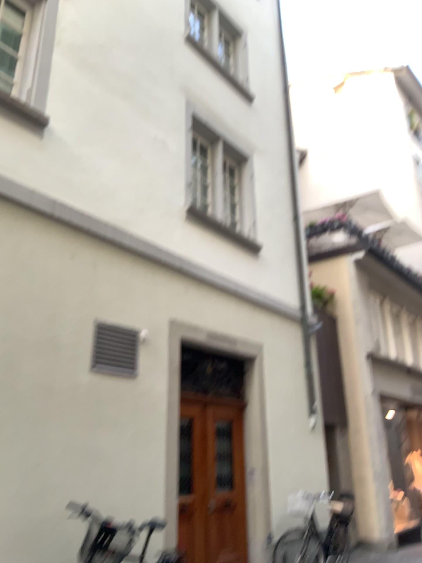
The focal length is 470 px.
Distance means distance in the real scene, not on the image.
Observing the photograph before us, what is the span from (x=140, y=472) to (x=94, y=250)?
2.25m

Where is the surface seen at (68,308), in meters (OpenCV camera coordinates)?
(-1.34, 0.26, 4.42)

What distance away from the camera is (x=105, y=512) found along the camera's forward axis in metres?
4.21

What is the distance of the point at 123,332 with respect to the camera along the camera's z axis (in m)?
4.89

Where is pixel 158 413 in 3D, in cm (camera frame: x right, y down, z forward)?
(-56, 140, 499)

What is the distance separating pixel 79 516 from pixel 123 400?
3.57 feet

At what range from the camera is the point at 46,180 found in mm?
4539

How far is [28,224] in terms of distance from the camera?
4270 millimetres

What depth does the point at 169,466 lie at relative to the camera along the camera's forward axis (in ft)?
16.3

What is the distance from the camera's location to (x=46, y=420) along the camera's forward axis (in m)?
3.97

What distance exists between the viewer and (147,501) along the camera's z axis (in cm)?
466

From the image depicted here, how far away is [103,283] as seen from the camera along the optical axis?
482cm

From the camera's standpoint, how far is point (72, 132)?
4957mm

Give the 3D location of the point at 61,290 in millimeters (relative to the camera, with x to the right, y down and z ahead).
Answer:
(-1393, 96, 4402)
